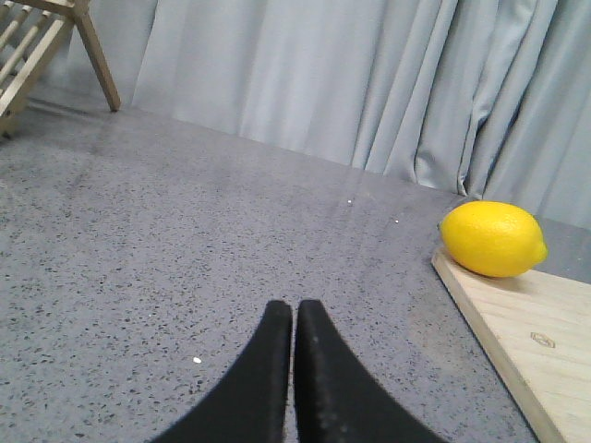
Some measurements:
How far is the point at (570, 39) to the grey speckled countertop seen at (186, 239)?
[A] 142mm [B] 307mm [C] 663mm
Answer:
[C] 663mm
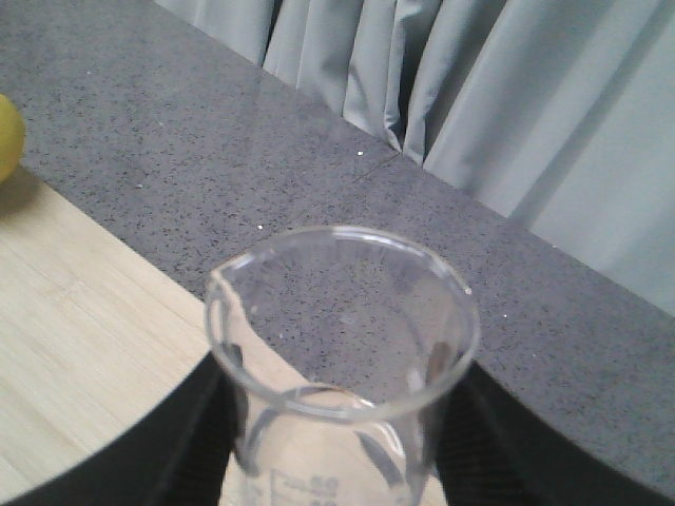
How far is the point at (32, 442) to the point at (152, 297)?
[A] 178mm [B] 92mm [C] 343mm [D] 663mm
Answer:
[B] 92mm
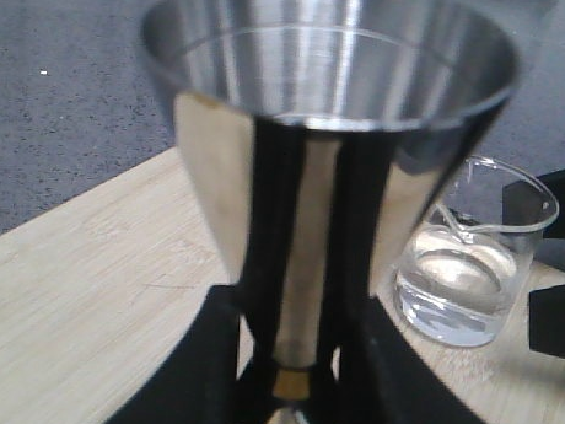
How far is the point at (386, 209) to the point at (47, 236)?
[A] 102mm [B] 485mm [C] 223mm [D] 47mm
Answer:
[C] 223mm
